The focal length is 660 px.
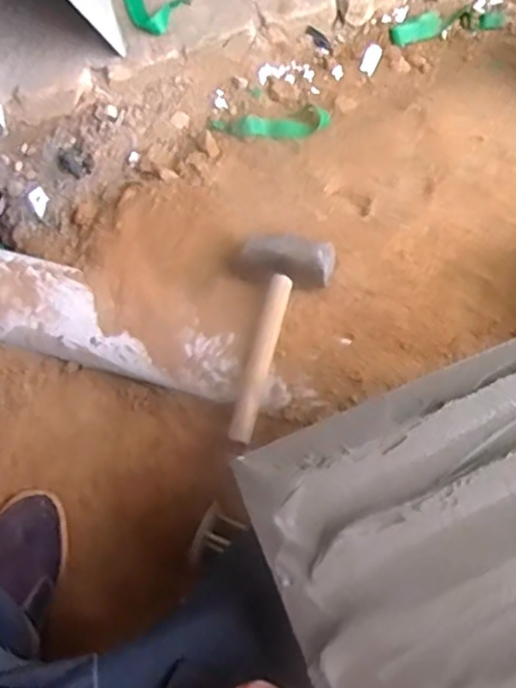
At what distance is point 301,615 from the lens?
1.389ft

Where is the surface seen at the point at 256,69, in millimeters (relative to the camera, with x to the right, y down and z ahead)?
(-2, -424, 1016)

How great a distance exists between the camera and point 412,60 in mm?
1017

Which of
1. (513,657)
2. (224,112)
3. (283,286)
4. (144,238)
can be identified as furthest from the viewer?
(224,112)

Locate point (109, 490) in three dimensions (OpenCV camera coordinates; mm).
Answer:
(-187, 185, 841)

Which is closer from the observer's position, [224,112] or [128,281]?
[128,281]

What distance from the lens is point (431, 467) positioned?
432 millimetres

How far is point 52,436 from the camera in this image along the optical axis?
879 millimetres

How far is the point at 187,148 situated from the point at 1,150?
27.6 centimetres

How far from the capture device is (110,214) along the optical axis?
3.030 feet

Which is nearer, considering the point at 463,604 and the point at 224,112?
the point at 463,604

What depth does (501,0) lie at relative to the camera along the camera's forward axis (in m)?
1.020

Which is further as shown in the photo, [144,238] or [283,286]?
[144,238]

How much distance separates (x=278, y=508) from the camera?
17.18 inches

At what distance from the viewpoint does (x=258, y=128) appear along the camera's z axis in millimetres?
970

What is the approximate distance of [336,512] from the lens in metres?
0.435

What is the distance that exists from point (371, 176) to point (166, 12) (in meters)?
0.384

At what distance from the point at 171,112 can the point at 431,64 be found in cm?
41.2

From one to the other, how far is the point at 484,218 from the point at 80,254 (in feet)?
1.841

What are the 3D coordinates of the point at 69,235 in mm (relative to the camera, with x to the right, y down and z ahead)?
(-268, -155, 947)

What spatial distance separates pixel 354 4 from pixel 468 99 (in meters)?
0.226

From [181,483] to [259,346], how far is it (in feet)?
0.649

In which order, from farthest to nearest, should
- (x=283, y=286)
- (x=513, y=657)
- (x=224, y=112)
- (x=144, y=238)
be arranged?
(x=224, y=112)
(x=144, y=238)
(x=283, y=286)
(x=513, y=657)
